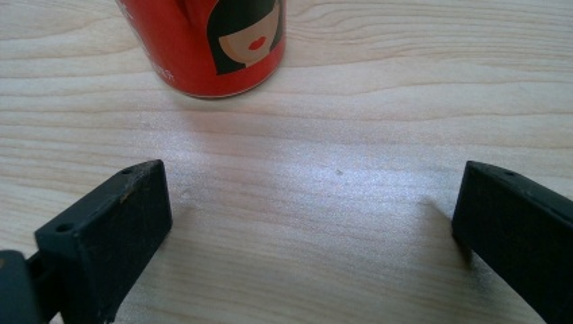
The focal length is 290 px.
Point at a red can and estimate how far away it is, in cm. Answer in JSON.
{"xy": [211, 39], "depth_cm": 9.0}
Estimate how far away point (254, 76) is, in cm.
11.1
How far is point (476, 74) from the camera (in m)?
0.124
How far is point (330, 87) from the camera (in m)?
0.121
